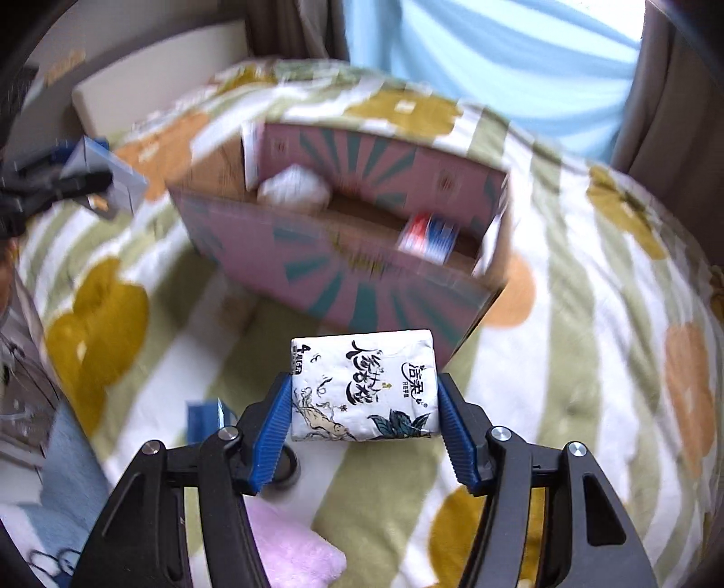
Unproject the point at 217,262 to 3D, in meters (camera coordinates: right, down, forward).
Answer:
(-0.158, -0.050, 0.272)

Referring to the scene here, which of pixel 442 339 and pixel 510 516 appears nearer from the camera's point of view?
pixel 510 516

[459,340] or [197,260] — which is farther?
[197,260]

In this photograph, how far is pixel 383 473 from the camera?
18.1 cm

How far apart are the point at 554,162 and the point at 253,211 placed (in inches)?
24.89

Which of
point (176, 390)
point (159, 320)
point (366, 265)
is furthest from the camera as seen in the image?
point (159, 320)

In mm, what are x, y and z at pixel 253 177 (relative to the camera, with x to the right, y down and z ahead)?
(-144, -174, 318)

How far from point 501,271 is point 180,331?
0.293 metres

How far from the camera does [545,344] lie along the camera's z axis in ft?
0.708

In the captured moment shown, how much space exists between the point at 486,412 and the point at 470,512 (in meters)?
0.081

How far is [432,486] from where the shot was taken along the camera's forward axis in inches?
6.67

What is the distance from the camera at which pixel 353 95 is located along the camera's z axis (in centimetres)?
55.6

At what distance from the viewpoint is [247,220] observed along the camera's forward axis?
18.5cm

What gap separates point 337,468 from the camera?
18.7 cm

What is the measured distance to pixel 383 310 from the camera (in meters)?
0.197

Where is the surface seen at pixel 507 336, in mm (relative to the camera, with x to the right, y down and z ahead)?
(131, 26, 226)

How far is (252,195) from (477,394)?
35.1 centimetres

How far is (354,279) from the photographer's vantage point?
18.5cm

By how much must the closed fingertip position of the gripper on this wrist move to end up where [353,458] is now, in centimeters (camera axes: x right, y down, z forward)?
(-0.8, 7.9, 6.2)

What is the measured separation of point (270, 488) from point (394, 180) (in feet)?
1.050

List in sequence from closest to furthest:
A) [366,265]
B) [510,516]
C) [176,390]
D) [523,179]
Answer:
1. [510,516]
2. [366,265]
3. [176,390]
4. [523,179]

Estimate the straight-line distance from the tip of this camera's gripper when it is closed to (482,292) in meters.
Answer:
0.080

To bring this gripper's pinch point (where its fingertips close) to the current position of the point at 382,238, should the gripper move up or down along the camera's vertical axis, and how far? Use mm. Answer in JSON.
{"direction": "up", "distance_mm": 76}

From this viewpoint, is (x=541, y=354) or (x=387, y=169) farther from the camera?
(x=387, y=169)

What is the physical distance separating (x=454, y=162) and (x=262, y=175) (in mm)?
248

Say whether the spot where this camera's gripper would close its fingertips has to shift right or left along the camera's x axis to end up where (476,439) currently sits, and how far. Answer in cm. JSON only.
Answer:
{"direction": "right", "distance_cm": 3.3}

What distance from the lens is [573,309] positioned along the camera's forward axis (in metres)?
0.238
